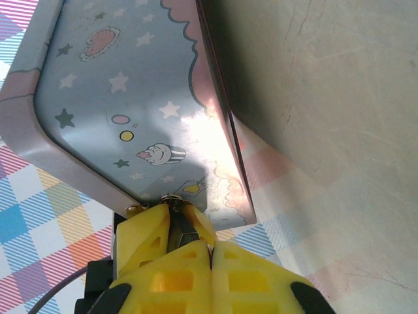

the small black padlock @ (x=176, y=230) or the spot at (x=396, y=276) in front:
the spot at (x=396, y=276)
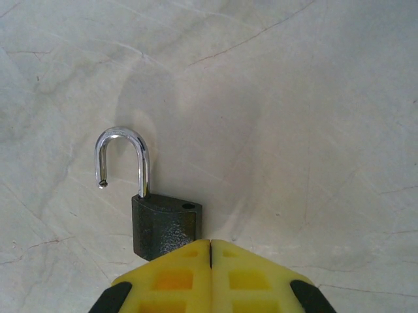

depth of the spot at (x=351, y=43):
84 mm
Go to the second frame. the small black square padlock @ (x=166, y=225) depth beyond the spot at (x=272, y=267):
36 mm
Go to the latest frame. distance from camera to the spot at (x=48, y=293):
159 mm
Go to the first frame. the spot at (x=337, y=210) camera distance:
121 mm
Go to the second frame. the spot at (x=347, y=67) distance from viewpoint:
86 mm
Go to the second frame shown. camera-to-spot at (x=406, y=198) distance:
89 mm
